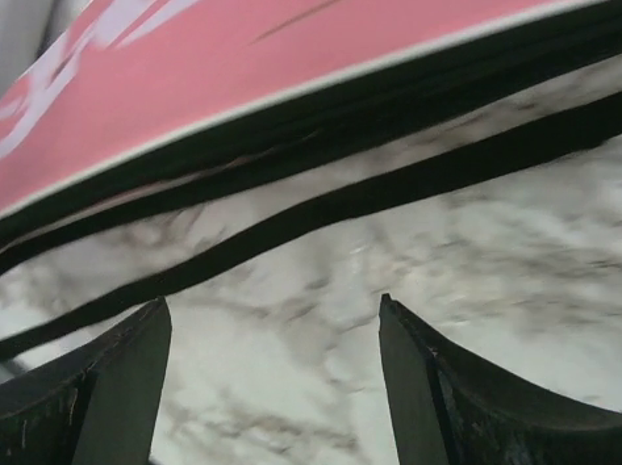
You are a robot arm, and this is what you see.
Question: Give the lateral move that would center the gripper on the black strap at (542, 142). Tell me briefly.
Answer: It's 114 mm to the right.

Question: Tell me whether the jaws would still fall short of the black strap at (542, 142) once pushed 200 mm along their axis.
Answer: No.

